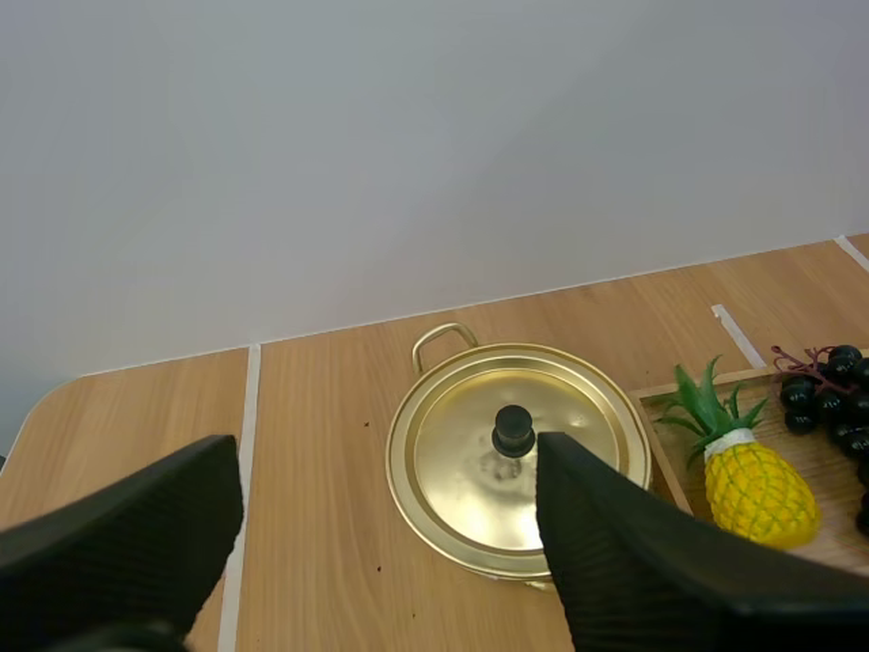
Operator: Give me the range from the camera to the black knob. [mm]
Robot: roughly 325 mm
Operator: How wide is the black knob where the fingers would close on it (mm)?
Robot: roughly 25 mm
